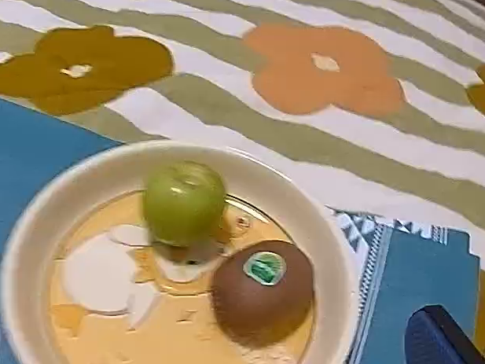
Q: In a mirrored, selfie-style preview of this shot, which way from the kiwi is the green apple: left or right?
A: right
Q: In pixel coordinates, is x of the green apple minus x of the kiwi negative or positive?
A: negative
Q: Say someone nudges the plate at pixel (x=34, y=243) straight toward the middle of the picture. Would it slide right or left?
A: right
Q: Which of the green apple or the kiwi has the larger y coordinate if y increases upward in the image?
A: the green apple
